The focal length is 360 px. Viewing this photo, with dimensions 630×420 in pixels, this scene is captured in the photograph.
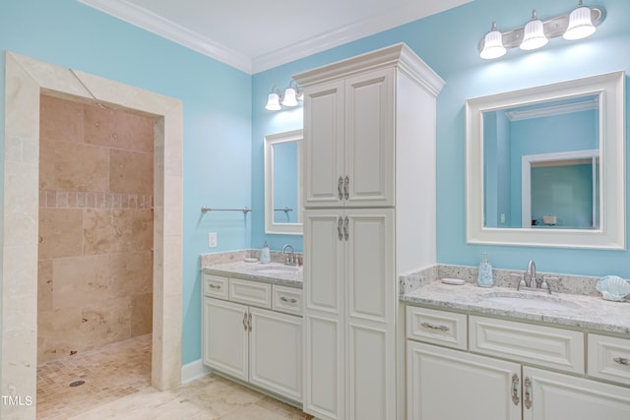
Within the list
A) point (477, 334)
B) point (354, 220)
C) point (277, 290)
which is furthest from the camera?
point (277, 290)

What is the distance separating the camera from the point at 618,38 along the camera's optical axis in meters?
1.84

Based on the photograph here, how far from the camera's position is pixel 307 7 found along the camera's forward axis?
2.48 m

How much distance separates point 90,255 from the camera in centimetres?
352

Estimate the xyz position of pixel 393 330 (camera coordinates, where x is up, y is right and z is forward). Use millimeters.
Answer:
(-629, 407, 1870)

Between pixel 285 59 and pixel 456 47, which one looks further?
pixel 285 59

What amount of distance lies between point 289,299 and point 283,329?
209 millimetres

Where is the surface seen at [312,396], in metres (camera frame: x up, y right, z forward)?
(-1.12, -0.01, 2.15)

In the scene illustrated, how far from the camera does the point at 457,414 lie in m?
1.74

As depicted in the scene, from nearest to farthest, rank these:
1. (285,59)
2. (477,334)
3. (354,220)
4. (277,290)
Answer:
(477,334) < (354,220) < (277,290) < (285,59)

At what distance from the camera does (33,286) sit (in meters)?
2.06

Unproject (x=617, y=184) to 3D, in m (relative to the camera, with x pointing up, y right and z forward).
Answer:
(0.13, 1.55, 1.84)

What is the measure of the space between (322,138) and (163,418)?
6.68 ft

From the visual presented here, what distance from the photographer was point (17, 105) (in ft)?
6.51

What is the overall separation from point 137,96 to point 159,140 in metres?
0.33

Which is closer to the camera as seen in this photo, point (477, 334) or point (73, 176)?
point (477, 334)

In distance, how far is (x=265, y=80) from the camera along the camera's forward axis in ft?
10.8

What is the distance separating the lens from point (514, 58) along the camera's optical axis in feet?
6.95

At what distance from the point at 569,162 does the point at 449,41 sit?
40.9 inches

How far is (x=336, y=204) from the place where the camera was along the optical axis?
208cm

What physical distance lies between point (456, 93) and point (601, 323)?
149cm

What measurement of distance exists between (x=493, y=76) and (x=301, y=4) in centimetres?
134
